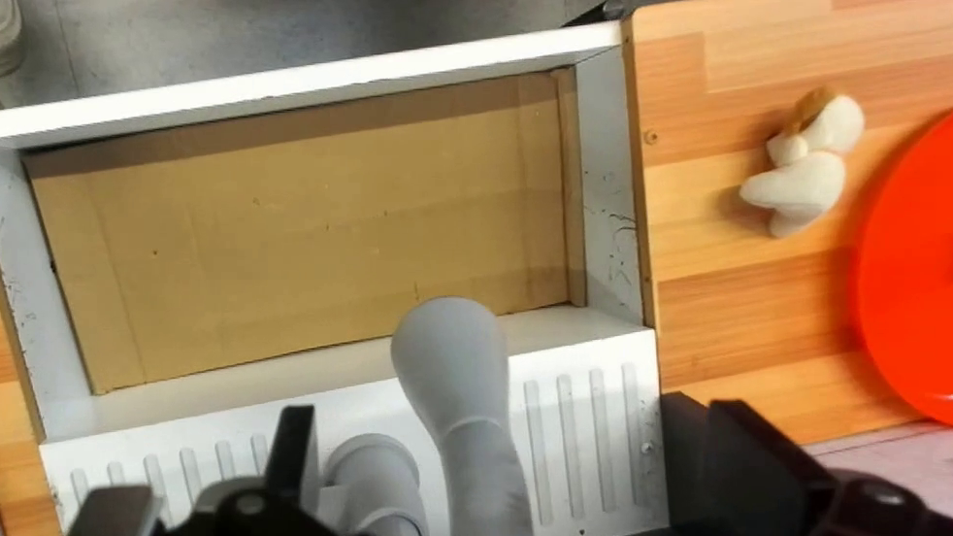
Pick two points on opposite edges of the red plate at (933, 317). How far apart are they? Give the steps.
Actual size ≈ 15.1 cm
Edges: (933, 128), (933, 417)
Size in the image = 417 - 128 = 289 px
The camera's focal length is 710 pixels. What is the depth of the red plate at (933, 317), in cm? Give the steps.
Depth = focal length × actual size / size in the image = 710 × 15.1 / 289 = 37.1 cm
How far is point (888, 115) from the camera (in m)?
0.369
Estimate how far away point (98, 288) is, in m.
0.455
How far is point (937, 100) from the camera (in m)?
0.370
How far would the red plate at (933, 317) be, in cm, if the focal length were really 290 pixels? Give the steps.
Depth = focal length × actual size / size in the image = 290 × 15.1 / 289 = 15.2 cm
